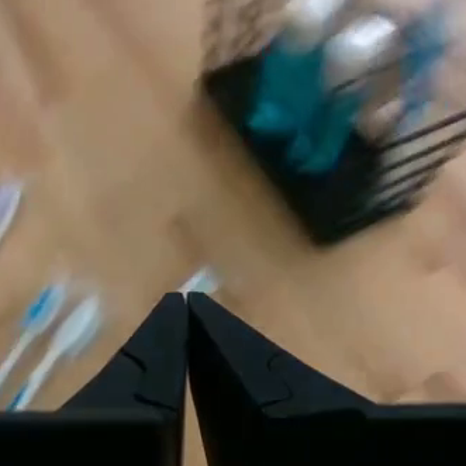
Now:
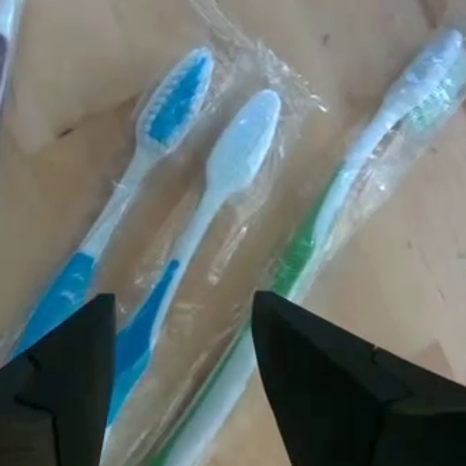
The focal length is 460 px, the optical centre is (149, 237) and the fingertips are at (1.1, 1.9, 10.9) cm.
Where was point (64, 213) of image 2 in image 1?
out of view
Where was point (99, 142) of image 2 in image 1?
[13, 325]
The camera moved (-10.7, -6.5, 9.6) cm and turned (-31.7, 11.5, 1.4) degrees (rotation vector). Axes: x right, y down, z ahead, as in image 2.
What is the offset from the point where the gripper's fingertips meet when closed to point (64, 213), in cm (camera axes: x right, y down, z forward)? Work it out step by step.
Same point in image 1: out of view, so can't triangulate
Depth by eye: about 13.4 cm
Right of the camera = (x - centre x) * depth / focal length = (64 - 149) * 13.4 / 460 = -2.5 cm
Down from the camera = (y - centre y) * depth / focal length = (213 - 237) * 13.4 / 460 = -0.7 cm
Offset = (right, down, depth) - fingertips = (-2.5, -0.7, 13.4) - (1.1, 1.9, 10.9) = (-3.6, -2.6, 2.5) cm
Would the fingertips close on that exact spot? no
